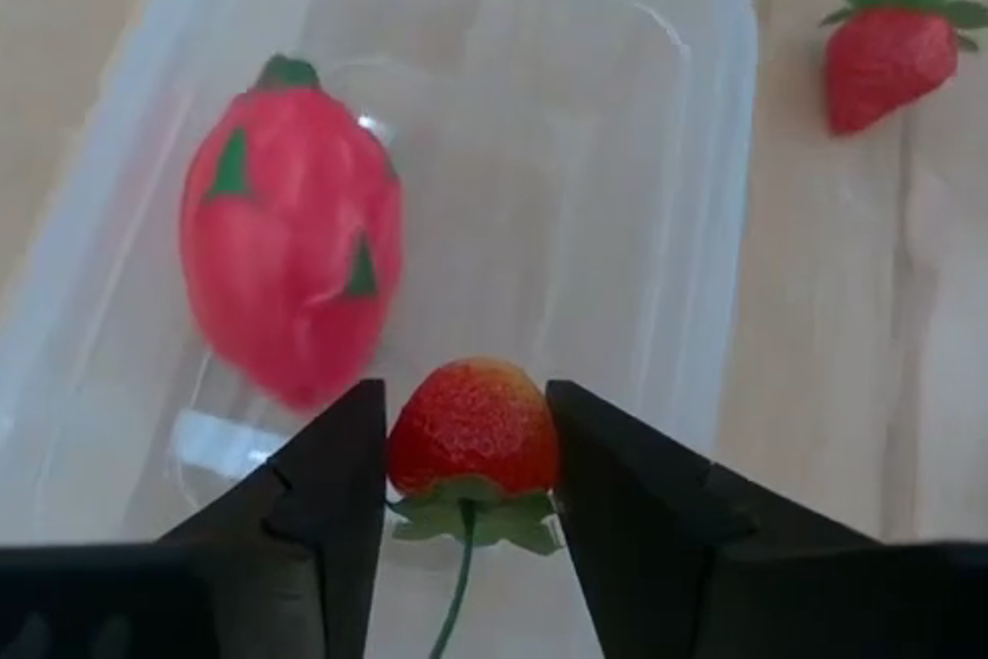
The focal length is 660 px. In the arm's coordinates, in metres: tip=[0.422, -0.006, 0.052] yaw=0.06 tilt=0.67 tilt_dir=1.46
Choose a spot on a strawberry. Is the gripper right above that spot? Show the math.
Strawberry: at (473, 431)
Spot straight below the gripper: (473, 414)
Error right in the picture ~ -0.004 m
Error up in the picture ~ -0.005 m
Picture right, in the arm's axes = (cos(yaw), sin(yaw)) = (cos(0.06), sin(0.06)) = (0.998, 0.060)
Picture up, in the arm's axes = (-sin(yaw), cos(yaw)) = (-0.060, 0.998)
Move = error right * picture right + error up * picture up = -0.004 * (0.998, 0.060) + (-0.005) * (-0.060, 0.998) = (-0.004, -0.005) m
New position = tip + move = (0.422, -0.006) + (-0.004, -0.005) = (0.418, -0.011) m
Length of the move = sqrt((-0.004)**2 + (-0.005)**2) = 0.006 m
Lined up (within 0.02 m)? 0.006 < 0.02, so yes
